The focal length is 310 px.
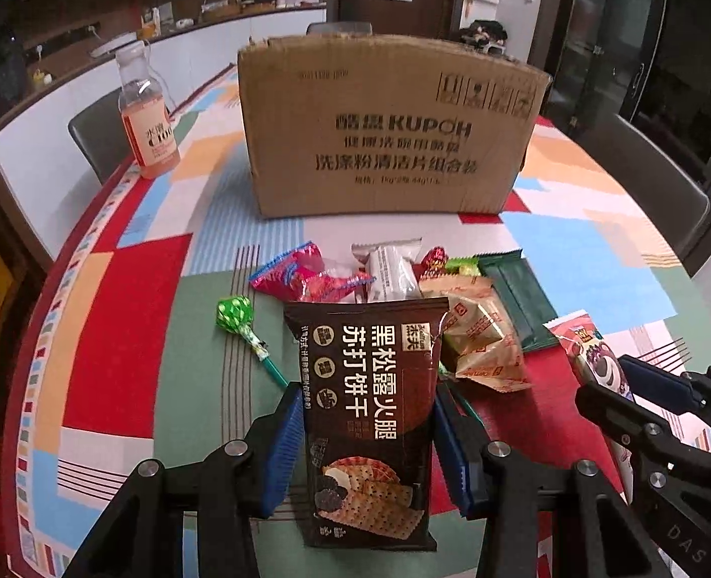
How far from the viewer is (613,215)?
0.32 metres

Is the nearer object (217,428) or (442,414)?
(442,414)

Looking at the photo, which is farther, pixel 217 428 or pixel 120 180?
pixel 120 180

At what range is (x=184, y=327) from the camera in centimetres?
19.9

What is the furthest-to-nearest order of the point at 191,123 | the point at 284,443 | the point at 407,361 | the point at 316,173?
the point at 191,123 → the point at 316,173 → the point at 407,361 → the point at 284,443

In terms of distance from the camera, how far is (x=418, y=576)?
0.345ft

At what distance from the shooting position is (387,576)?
0.11m

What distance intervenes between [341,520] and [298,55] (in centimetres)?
25.1

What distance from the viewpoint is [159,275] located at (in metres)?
0.23

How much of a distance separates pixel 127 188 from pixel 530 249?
49.5 cm

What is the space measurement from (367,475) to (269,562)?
0.09m

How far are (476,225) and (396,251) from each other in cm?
11.5

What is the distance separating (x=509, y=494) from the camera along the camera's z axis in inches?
2.10

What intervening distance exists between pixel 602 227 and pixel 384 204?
0.958 feet

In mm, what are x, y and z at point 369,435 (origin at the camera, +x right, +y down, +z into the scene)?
(5, 53, 103)

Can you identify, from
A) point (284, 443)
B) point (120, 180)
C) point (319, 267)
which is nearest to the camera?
point (284, 443)

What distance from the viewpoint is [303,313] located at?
0.12 meters

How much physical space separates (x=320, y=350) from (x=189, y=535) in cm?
13.9

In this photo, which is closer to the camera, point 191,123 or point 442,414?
point 442,414

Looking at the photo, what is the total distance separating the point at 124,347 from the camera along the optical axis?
0.607 feet

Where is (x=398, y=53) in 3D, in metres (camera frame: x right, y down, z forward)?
(0.026, -0.156, 0.160)

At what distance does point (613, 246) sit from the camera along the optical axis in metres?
0.28

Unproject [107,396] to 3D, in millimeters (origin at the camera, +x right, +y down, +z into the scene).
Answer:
(-180, 72, 160)
